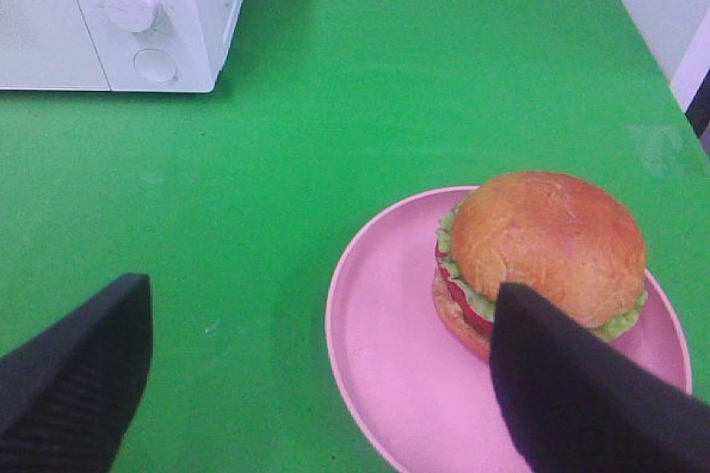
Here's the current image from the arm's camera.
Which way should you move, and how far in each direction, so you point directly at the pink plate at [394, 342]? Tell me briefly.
Approximately 47 mm right and 171 mm down.
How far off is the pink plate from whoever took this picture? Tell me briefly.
About 384 mm from the camera.
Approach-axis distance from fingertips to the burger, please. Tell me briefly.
173 mm or so.
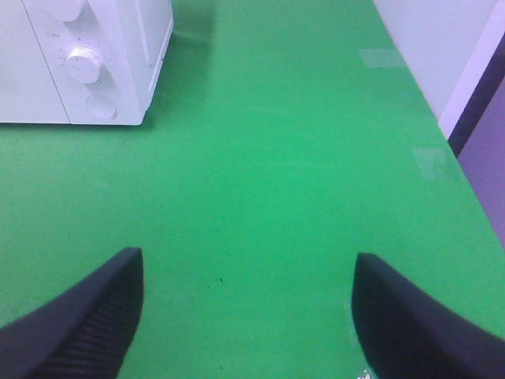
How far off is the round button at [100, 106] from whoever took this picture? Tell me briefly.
About 489 mm from the camera.
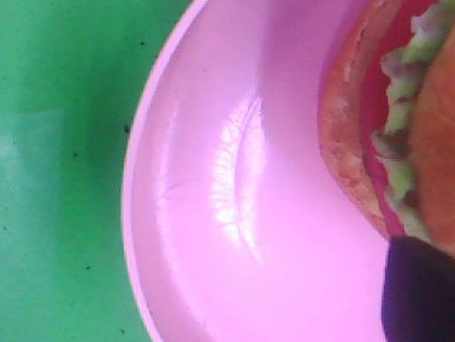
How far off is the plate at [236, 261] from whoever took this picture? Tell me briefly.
About 225 mm from the camera.
